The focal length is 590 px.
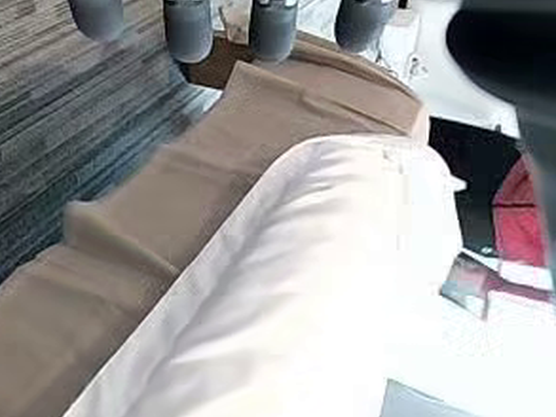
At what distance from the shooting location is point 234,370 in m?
0.553

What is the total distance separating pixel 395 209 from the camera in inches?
32.78

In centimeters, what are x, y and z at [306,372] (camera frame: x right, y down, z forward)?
(2.8, 16.4, 60.5)

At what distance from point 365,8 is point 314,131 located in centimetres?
74.3

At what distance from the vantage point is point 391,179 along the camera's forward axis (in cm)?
84.5

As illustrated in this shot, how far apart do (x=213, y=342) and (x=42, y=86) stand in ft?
1.889

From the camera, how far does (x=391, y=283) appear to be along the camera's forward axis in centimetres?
77.0

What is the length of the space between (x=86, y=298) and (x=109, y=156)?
538 millimetres

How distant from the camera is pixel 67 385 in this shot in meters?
0.547

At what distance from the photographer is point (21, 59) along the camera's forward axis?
88.2cm

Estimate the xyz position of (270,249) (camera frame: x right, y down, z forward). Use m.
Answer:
(-0.009, 0.045, 0.663)

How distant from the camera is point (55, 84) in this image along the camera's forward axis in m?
0.950

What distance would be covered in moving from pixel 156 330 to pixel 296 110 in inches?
18.85

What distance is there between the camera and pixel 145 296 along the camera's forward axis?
0.630 metres

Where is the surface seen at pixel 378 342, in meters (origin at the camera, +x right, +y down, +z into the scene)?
(0.121, 0.160, 0.723)

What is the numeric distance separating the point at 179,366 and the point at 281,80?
0.580m

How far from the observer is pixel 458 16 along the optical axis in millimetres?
90
